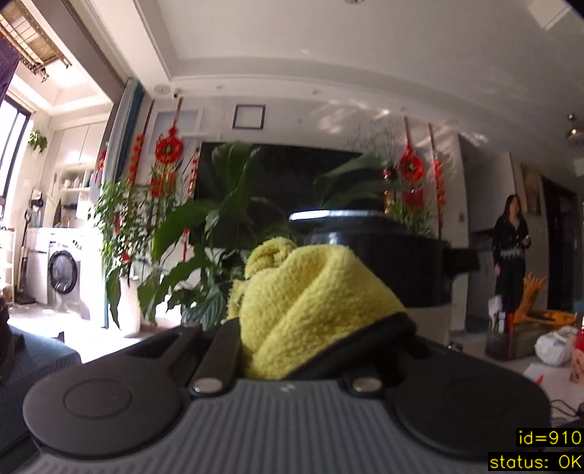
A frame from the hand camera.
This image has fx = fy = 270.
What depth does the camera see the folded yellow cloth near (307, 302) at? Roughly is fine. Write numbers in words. seven centimetres
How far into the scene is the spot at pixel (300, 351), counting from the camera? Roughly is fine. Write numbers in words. seven centimetres
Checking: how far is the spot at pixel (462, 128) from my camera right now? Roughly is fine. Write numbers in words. two hundred fifty-five centimetres
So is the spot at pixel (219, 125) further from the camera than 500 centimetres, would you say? no
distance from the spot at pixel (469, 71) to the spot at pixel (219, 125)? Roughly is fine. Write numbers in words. two hundred sixty-five centimetres
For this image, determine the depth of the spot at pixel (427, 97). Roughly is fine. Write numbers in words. two hundred thirty centimetres
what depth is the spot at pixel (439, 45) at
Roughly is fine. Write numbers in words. one hundred sixty-nine centimetres
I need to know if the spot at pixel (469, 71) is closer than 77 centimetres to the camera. no
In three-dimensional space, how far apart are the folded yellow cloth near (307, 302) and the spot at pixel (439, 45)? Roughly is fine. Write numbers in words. two hundred eighty centimetres
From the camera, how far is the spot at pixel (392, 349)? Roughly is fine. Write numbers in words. seven centimetres
